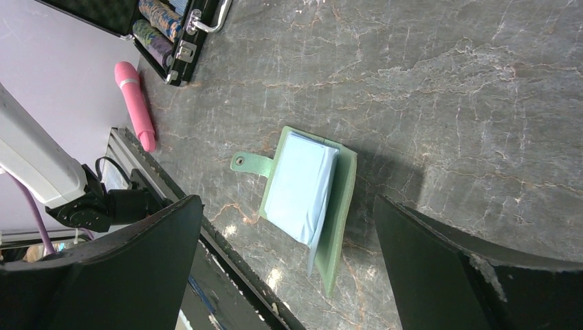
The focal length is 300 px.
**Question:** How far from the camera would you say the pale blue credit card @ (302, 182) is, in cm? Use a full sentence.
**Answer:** The distance between the lens and the pale blue credit card @ (302, 182) is 28.6 cm.

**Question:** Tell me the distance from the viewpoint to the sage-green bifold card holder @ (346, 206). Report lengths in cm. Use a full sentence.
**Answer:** Looking through the camera, the sage-green bifold card holder @ (346, 206) is about 19.7 cm away.

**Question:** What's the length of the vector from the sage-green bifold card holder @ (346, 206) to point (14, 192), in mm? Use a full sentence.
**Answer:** The distance separating the sage-green bifold card holder @ (346, 206) and point (14, 192) is roughly 812 mm.

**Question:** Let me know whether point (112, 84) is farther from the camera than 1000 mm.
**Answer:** Nope.

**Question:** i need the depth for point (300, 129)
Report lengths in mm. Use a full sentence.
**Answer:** Point (300, 129) sits 309 mm from the camera.

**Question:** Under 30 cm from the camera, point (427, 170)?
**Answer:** Yep.

